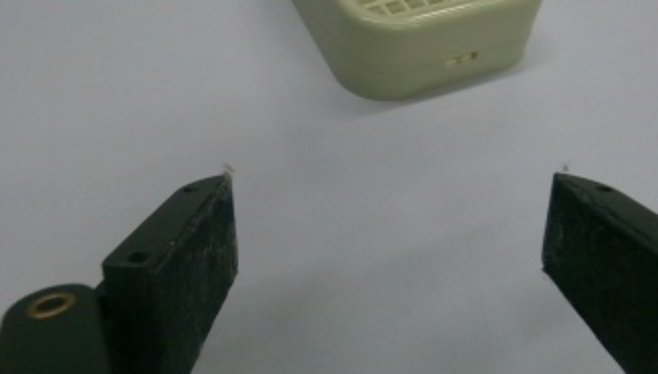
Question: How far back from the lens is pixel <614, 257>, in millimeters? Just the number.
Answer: 75

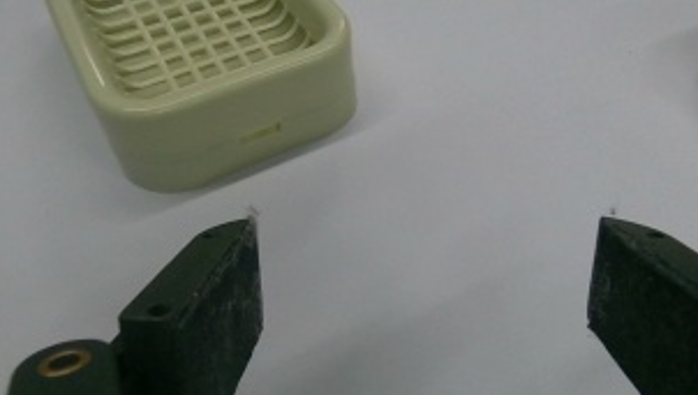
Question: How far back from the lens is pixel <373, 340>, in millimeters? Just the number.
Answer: 136

